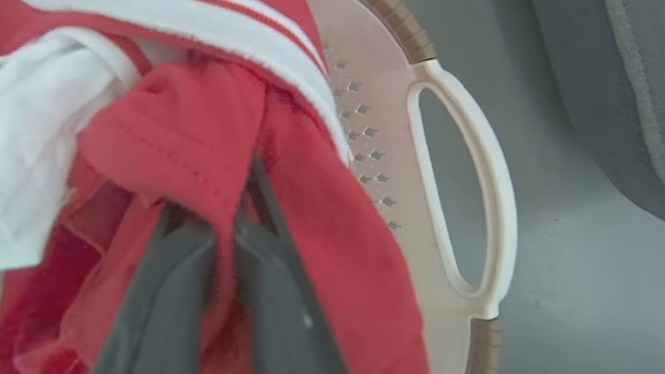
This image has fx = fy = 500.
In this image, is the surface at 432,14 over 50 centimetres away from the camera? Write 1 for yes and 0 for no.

0

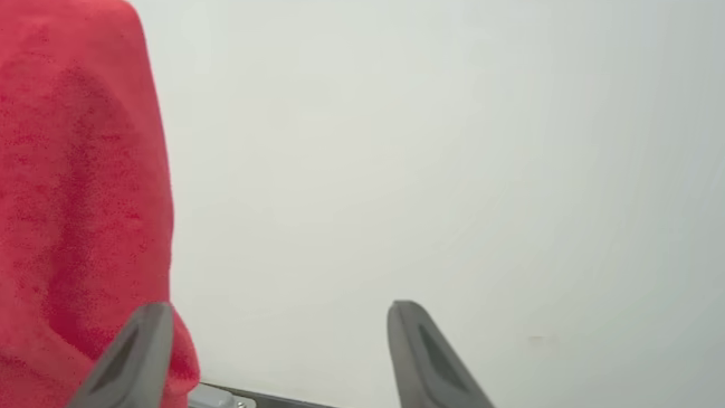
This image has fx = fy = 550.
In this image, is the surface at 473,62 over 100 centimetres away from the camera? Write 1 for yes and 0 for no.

0

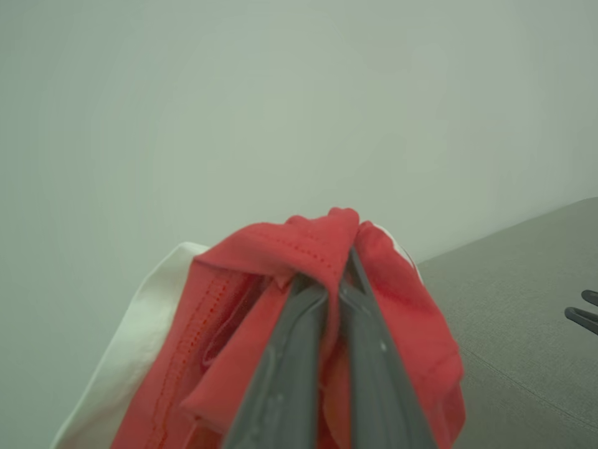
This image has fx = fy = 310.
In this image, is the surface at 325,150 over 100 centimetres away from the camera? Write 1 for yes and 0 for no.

0

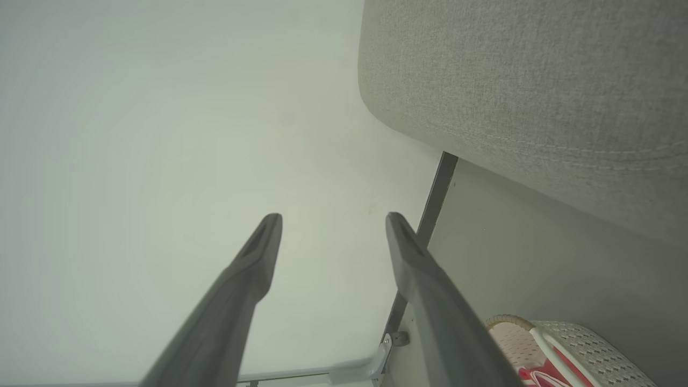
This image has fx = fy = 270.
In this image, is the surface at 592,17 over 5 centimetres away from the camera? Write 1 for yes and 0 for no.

1

